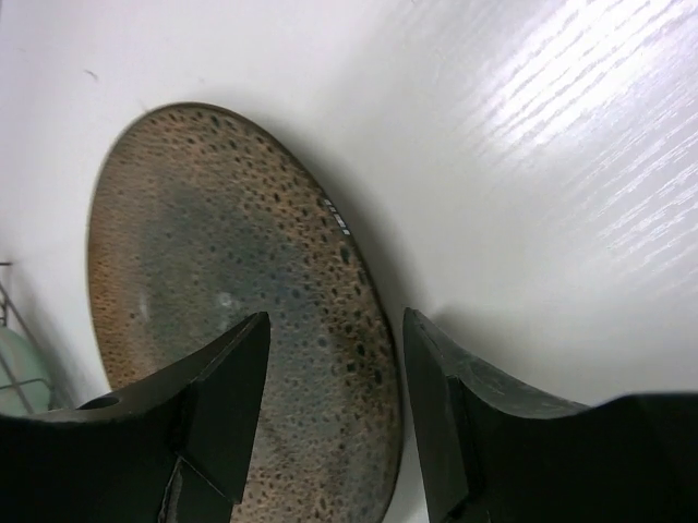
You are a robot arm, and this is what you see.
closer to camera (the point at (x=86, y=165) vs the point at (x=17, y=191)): The point at (x=86, y=165)
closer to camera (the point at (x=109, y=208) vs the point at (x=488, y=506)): The point at (x=488, y=506)
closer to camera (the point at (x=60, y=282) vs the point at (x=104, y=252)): The point at (x=104, y=252)
